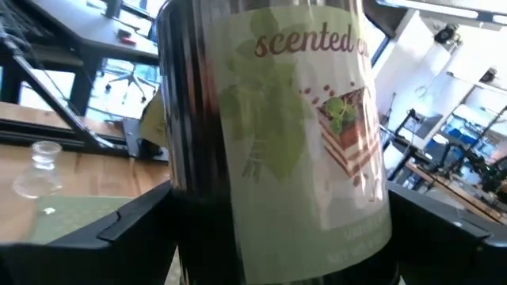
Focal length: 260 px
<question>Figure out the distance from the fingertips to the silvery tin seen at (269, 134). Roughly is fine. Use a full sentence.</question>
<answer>From the end effector fingertips to the silvery tin seen at (269, 134) it is 2 in.</answer>
